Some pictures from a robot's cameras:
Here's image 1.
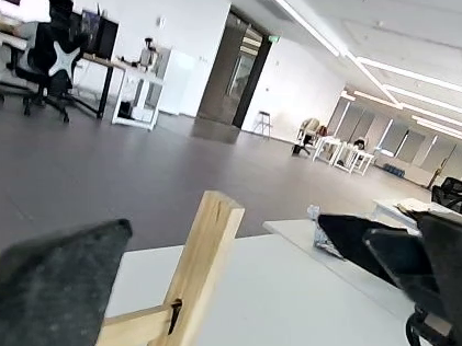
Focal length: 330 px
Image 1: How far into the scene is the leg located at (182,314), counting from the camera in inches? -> About 9.4 inches.
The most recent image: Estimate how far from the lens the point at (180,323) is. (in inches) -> About 9.5 inches.
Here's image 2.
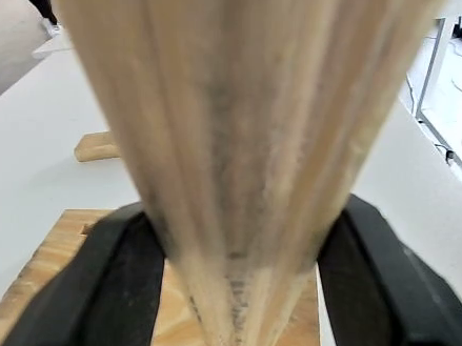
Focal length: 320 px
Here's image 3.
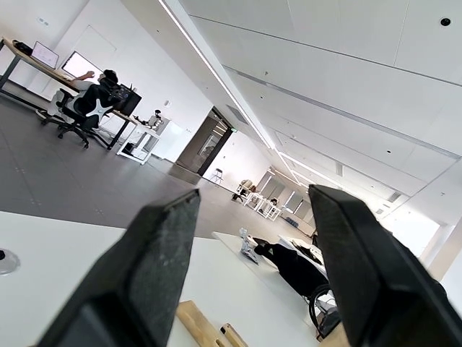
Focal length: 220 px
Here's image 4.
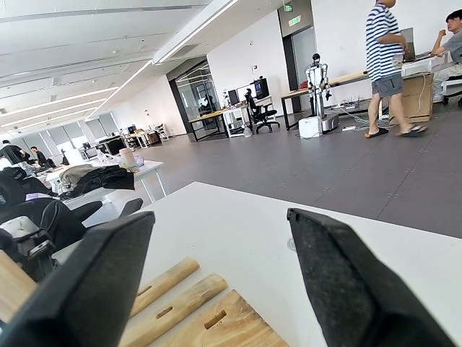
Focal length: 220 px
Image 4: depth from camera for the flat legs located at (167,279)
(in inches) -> About 16.1 inches.
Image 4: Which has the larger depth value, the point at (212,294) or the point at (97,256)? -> The point at (212,294).
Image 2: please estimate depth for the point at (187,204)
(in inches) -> About 2.6 inches.
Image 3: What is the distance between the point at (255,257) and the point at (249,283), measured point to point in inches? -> About 10.9 inches.
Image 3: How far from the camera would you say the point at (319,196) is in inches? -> About 3.3 inches.
